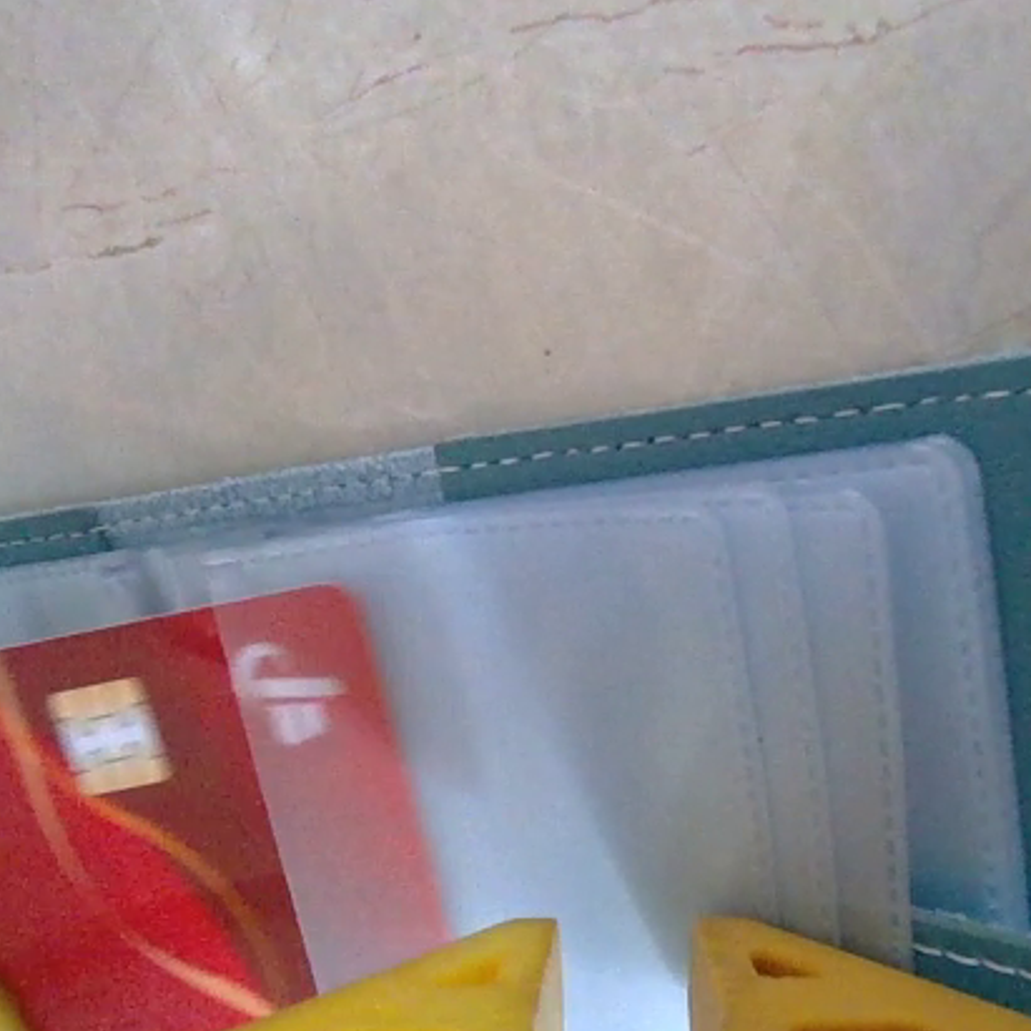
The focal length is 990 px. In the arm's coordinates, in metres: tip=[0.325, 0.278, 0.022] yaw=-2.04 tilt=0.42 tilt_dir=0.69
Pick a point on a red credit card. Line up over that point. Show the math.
Red credit card: pixel (151, 821)
Going straight down, the gripper lands at: (629, 967)
Error right in the image: about -0.047 m
Error up in the image: about 0.012 m
Image right, in the arm's axes = (cos(yaw), sin(yaw)) = (cos(-2.04), sin(-2.04)) = (-0.452, -0.892)
Image up, in the arm's axes = (-sin(yaw), cos(yaw)) = (0.892, -0.452)
Move = error right * image right + error up * image up = -0.047 * (-0.452, -0.892) + 0.012 * (0.892, -0.452) = (0.032, 0.037) m
Target = tip + move = (0.325, 0.278) + (0.032, 0.037) = (0.357, 0.315) m
Distance to move = sqrt(0.032^2 + 0.037^2) = 0.049 m
Lined up before moving (within 0.02 m)? 0.049 >= 0.02, so no
